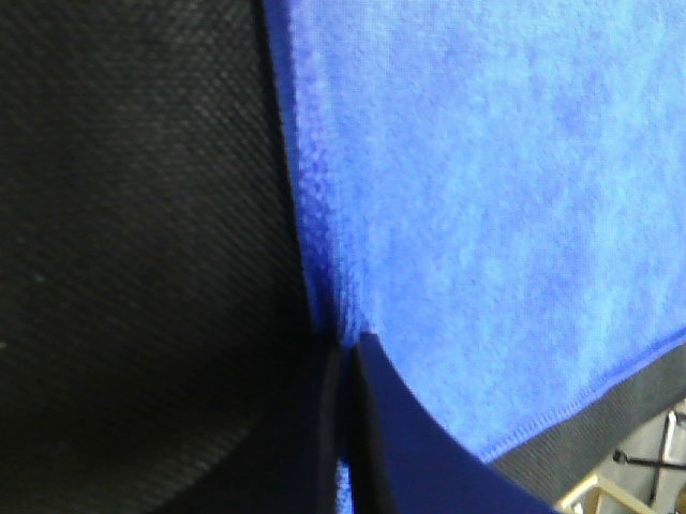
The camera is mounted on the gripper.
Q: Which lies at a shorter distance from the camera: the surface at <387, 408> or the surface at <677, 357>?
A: The surface at <387, 408>.
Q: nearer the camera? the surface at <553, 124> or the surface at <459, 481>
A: The surface at <459, 481>.
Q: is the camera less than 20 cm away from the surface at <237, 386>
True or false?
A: True.
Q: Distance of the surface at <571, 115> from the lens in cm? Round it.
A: Approximately 16 cm.
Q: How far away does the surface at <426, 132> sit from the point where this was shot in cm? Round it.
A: Approximately 12 cm.
